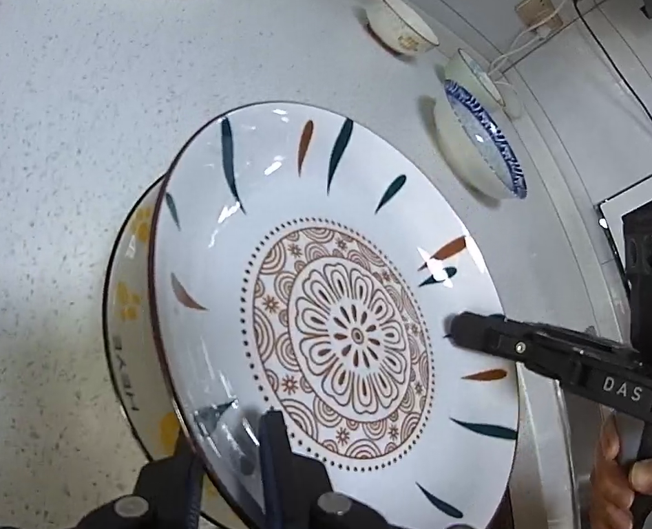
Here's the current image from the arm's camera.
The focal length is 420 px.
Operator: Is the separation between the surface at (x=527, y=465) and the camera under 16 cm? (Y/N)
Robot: N
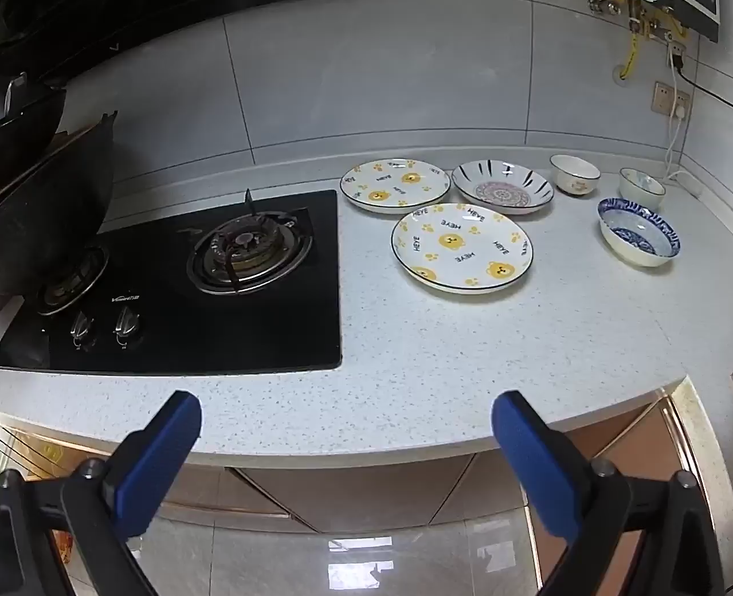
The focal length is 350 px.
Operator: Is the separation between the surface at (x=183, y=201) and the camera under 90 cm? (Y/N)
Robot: Y
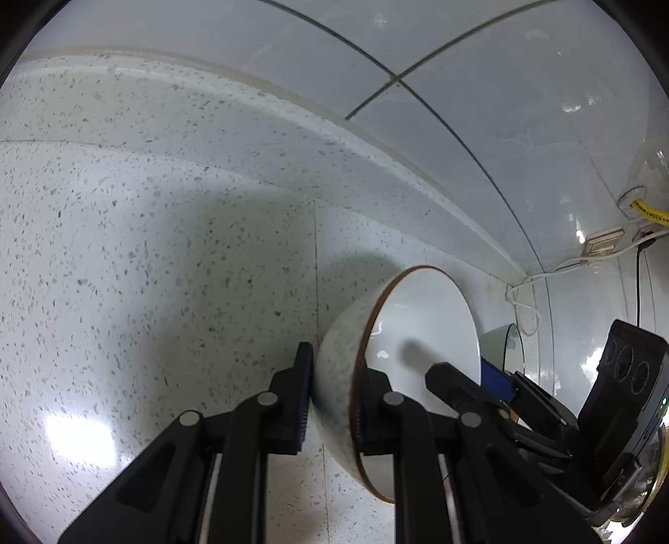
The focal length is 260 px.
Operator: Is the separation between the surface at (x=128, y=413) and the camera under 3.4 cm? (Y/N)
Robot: N
